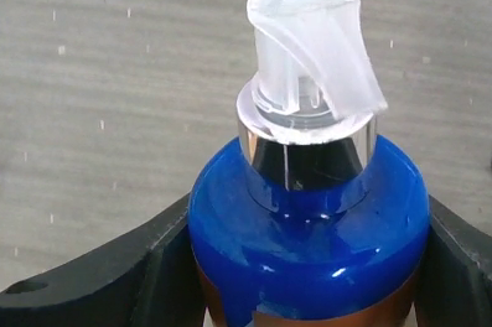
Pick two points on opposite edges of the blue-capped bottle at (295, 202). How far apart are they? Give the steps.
Actual span: about 5.1 cm
Opposite edges: (190, 202), (426, 202)
Span in the image = 426 - 190 = 236 px
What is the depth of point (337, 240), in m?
0.094
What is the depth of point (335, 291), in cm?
9.2
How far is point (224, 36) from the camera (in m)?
0.276
